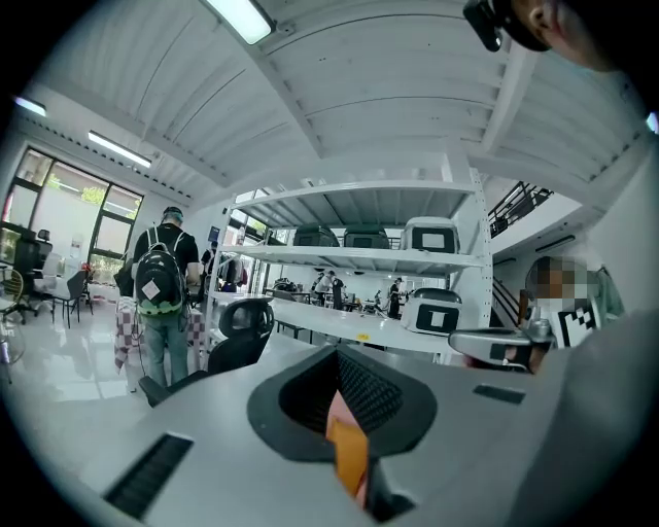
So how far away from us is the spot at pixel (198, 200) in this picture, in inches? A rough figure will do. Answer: 103 in
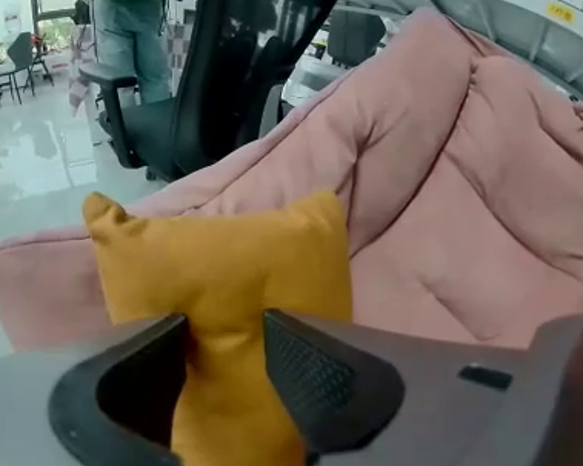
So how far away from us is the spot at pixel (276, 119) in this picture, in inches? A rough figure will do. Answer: 22 in
